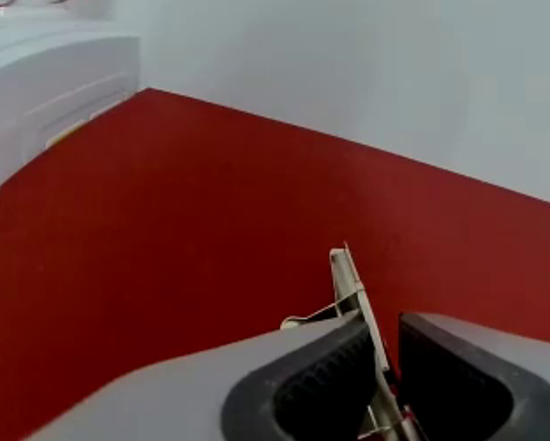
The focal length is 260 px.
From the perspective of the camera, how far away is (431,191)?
36.2cm

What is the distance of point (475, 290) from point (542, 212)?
1.521 ft

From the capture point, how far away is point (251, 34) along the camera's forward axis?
0.360 meters

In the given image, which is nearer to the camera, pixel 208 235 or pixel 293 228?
pixel 208 235

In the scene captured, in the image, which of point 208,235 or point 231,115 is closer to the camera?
point 208,235

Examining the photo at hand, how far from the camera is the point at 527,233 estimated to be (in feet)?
1.043

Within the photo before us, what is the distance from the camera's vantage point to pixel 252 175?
29.8cm

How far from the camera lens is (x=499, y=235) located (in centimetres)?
29.9

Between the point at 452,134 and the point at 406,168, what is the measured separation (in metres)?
0.137

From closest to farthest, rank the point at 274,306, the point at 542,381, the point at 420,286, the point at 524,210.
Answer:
the point at 542,381 → the point at 274,306 → the point at 420,286 → the point at 524,210

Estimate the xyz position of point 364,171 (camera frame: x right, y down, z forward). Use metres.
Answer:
(0.124, -0.069, 0.362)

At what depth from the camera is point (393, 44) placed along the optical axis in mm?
338

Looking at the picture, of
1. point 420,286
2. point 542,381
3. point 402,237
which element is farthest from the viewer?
point 402,237

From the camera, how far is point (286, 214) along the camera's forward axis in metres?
0.259

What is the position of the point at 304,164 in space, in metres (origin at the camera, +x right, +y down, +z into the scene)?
(0.035, -0.071, 0.340)

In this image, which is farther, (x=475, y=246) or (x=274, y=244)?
(x=475, y=246)

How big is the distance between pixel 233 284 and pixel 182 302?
35 millimetres

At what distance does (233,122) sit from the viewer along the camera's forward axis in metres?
0.394

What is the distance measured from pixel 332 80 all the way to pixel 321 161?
149 mm

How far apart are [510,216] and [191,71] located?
0.611 meters

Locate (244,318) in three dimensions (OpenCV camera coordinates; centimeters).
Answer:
(-2.1, 6.0, 17.3)

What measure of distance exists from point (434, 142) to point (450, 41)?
19.5 centimetres

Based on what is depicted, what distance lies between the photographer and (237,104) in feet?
1.412
